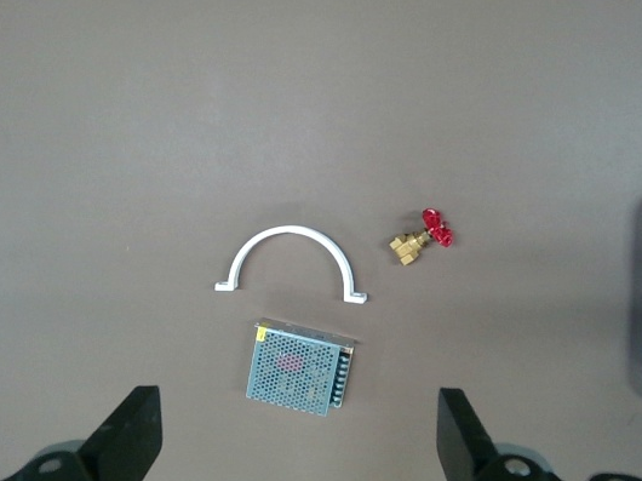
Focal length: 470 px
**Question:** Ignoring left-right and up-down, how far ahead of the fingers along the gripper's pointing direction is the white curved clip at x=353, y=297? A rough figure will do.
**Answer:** 43 centimetres

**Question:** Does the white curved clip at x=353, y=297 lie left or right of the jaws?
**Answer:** right

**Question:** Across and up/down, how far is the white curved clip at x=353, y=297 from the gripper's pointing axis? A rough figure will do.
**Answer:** right: 4 centimetres; down: 5 centimetres

